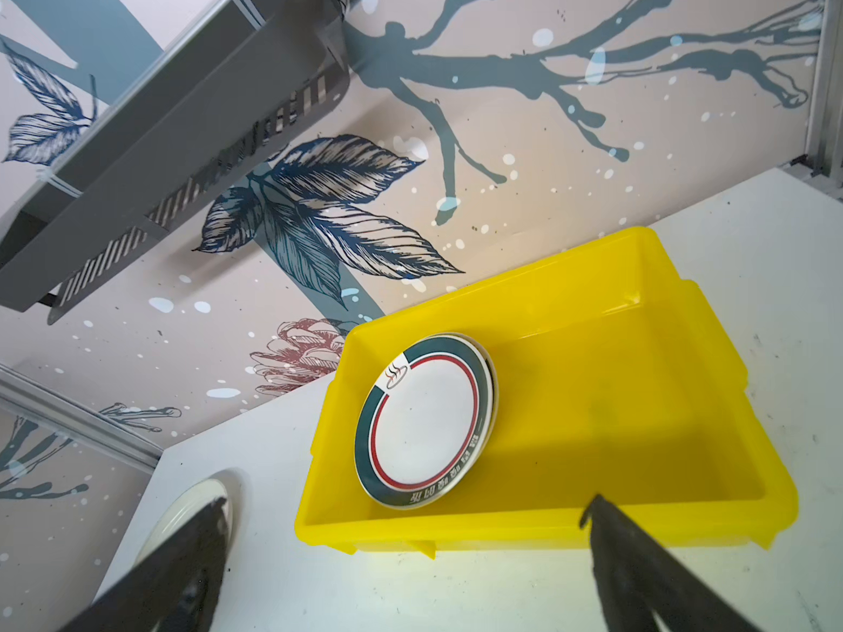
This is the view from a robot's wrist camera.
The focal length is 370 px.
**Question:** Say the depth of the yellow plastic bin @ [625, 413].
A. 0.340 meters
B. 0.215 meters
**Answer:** A

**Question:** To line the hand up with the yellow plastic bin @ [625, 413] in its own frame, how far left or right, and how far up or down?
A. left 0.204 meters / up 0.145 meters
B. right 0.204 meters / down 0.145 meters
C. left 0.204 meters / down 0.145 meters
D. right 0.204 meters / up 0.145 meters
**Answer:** B

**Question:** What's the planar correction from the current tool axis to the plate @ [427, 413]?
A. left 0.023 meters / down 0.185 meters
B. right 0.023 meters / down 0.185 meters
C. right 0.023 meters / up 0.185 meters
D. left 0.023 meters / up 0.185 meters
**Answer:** B

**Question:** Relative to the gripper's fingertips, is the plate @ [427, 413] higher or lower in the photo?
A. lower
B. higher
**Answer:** B

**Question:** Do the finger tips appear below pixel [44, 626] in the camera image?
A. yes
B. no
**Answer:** B

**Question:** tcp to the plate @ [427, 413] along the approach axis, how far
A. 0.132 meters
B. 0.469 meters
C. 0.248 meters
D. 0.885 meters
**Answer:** C

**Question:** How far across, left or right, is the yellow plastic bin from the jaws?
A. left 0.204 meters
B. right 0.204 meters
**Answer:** B

